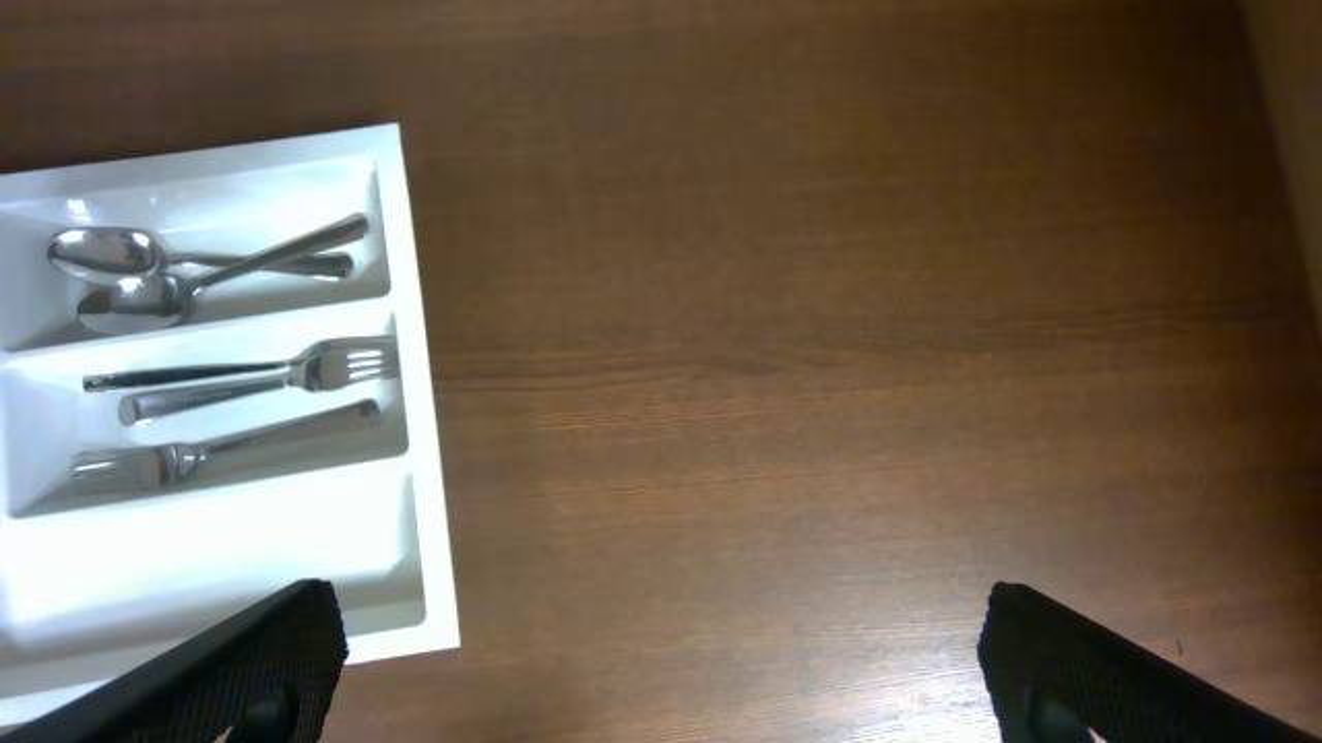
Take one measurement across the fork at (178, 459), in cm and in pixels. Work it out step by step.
Real size ~ 20.0 cm
Opposite edges: (72, 479), (374, 423)
Size in the image = sqrt((374 - 72)**2 + (479 - 423)**2) = 307 px
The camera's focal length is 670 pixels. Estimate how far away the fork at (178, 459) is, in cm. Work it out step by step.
Depth = focal length * real size / size in the image = 670 * 20.0 / 307 = 43.6 cm
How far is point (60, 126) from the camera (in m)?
0.48
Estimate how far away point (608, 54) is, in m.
0.51
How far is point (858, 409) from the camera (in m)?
0.48
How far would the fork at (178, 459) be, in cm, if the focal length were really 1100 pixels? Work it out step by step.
Depth = focal length * real size / size in the image = 1100 * 20.0 / 307 = 71.7 cm
